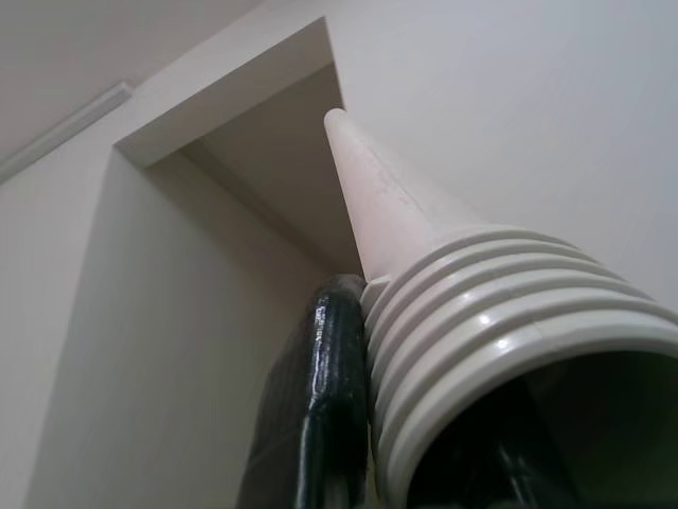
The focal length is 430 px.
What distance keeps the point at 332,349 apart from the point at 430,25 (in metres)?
0.925

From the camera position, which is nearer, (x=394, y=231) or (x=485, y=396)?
(x=485, y=396)

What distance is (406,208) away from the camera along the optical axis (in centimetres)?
8.5

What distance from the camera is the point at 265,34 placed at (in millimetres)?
1013

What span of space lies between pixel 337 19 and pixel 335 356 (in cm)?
111.6

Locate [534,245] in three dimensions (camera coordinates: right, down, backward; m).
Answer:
(0.029, -0.001, -0.064)

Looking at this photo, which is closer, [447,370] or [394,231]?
[447,370]

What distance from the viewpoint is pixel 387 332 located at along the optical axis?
2.49 inches

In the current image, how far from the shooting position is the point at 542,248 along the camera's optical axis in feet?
0.211

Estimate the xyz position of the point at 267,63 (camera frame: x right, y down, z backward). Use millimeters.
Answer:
(-162, -410, -933)

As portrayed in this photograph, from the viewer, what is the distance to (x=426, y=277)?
6.3 centimetres

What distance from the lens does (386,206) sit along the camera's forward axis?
0.292ft

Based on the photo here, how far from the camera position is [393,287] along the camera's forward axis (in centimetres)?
6.6

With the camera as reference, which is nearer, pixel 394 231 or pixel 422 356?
pixel 422 356

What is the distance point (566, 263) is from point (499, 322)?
0.017 m

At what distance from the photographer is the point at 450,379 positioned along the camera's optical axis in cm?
5.3

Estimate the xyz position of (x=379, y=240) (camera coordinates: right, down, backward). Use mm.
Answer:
(8, -2, -84)

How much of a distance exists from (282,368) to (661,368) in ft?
0.184

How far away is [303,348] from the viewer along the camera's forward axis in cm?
6.1
